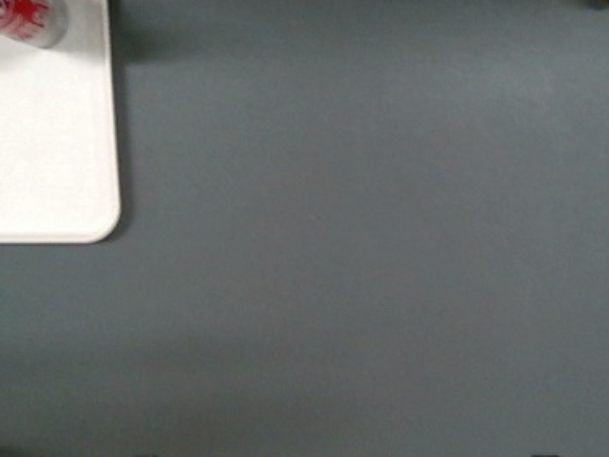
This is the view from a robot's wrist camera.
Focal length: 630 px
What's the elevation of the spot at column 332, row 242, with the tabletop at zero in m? It's 0.000 meters up.
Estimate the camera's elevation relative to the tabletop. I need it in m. The camera is at 0.577 meters.
